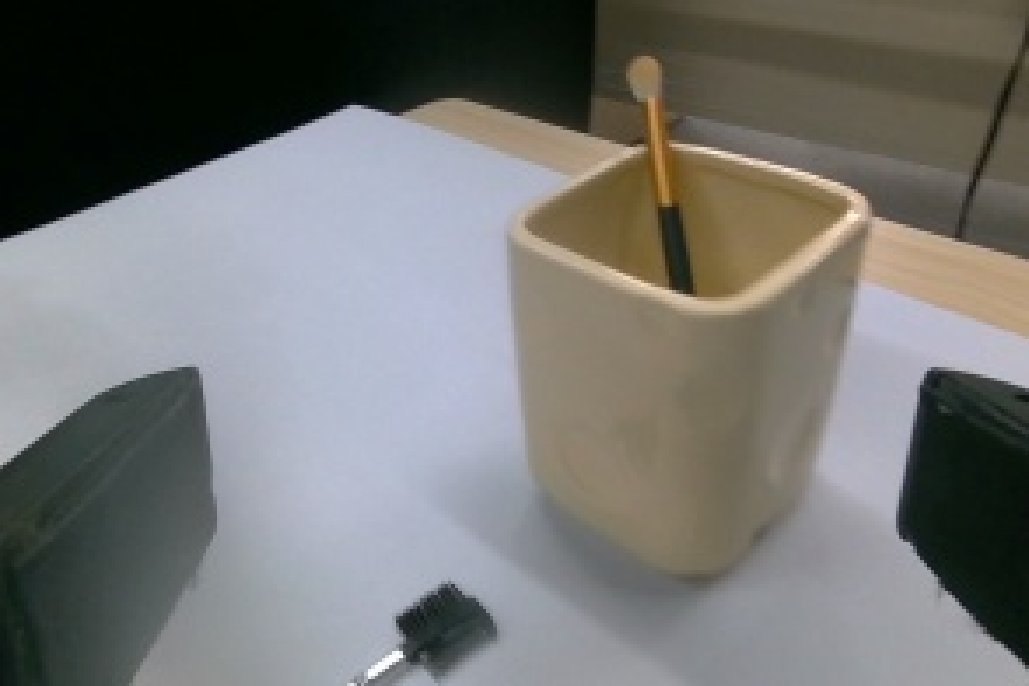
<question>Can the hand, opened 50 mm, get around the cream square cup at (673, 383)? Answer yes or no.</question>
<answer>No.</answer>
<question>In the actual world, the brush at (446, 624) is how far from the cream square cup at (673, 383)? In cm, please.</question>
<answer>11.0 cm.</answer>
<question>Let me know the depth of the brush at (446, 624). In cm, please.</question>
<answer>24.0 cm.</answer>
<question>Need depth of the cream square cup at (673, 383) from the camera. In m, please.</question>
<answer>0.191 m.</answer>
